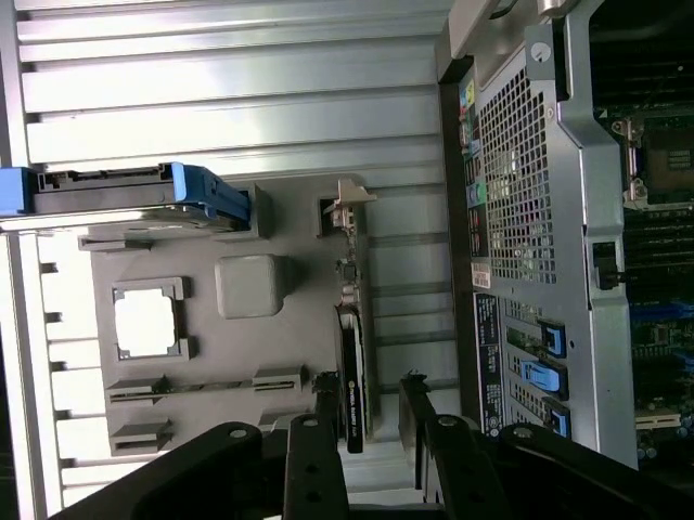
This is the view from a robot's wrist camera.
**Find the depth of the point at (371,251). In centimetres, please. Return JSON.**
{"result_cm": 34.5}

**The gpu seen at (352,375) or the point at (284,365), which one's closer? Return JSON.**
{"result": "gpu seen at (352,375)"}

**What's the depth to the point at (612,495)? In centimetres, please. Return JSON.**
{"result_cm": 7.8}

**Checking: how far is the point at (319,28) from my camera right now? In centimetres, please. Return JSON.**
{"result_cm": 33.9}

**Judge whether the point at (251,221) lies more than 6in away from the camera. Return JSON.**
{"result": true}

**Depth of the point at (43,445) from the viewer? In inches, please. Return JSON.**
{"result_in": 13.7}

